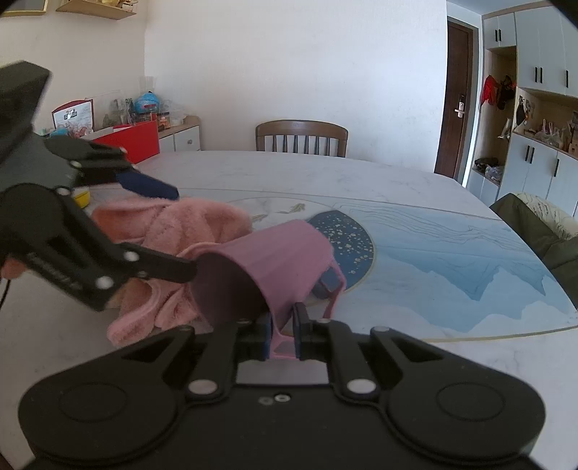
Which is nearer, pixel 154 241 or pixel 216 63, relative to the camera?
pixel 154 241

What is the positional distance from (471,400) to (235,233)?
0.186 m

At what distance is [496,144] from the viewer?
208.1 centimetres

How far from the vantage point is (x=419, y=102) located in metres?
1.098

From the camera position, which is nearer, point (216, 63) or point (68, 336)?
point (68, 336)

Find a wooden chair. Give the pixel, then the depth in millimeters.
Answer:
(301,131), 1220 millimeters

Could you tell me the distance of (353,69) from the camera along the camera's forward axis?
41.98 inches

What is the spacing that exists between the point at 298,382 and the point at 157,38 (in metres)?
1.667

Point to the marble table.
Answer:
[361,173]

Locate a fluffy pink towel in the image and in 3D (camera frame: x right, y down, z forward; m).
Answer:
(202, 224), at (-0.059, -0.017, 0.188)

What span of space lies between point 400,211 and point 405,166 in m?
1.083

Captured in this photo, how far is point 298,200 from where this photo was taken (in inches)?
16.41

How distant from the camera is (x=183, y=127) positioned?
113.8cm

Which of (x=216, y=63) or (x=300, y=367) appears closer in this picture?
(x=300, y=367)

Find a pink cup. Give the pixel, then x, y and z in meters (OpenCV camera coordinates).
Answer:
(282,253), at (-0.001, 0.003, 0.157)

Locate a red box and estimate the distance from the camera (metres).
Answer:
[133, 141], 0.607 metres

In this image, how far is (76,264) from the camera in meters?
0.101

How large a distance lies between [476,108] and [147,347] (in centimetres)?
329.7

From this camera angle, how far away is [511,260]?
0.283 m

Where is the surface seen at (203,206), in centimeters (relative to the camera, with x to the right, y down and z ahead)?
(-5.9, -3.0, 18.9)

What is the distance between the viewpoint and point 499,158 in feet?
6.749

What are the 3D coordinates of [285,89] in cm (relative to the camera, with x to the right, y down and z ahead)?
(0.6, -78.0, 116.4)
